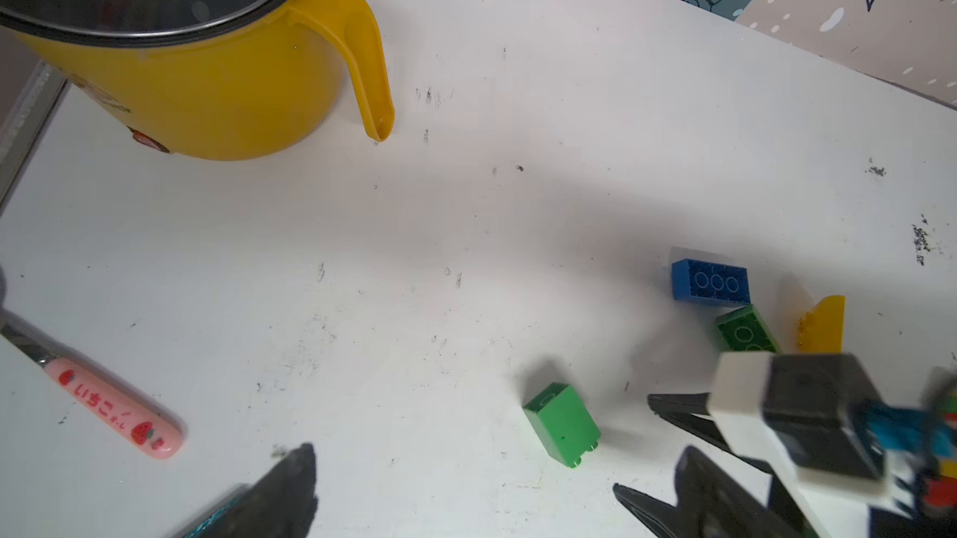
wrist view, how much up or down to line the jaws with the yellow jug, in meters? Answer in JSON. Count down as positive.
Answer: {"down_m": -0.075}
Does the yellow jug lie left or right of the jaws? Answer in JSON.
Answer: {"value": "left"}
Should the hand be moved left or right to match up with the pink-handled spoon? Answer in JSON.
Answer: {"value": "left"}
Looking at this photo, what's the depth of the pink-handled spoon, in meters? Answer in JSON.
Answer: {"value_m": 0.205}
can u tell if the blue brick at x=707, y=283 is left or right of gripper
Answer in JSON.
Answer: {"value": "right"}
What's the approach-axis offset to the blue brick at x=707, y=283 from the fingertips, in meters? Answer in JSON.
Answer: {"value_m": 0.210}
